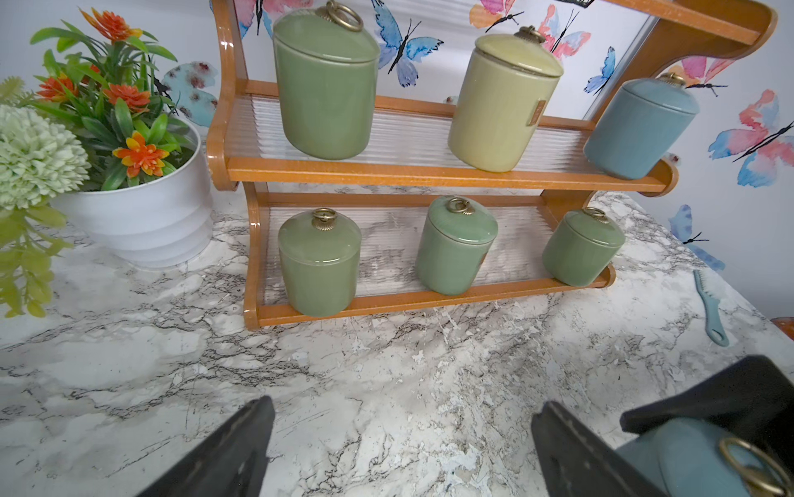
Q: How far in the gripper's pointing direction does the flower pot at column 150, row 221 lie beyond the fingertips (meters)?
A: 0.175
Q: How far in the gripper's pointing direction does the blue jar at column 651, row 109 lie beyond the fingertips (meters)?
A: 0.242
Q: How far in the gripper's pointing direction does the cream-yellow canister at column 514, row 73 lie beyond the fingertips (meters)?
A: 0.188
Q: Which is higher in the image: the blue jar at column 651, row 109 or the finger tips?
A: the blue jar at column 651, row 109
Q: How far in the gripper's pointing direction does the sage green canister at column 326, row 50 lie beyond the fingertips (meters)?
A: 0.152
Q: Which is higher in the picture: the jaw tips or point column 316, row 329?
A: point column 316, row 329
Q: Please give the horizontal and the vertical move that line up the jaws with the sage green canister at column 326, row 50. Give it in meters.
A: 0.047 to the left, then 0.116 up
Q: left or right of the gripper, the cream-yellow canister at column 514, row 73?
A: right
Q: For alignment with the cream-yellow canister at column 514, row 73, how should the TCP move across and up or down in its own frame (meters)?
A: 0.088 to the right, then 0.107 up
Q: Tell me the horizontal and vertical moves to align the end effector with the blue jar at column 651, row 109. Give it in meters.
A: 0.247 to the right, then 0.083 up
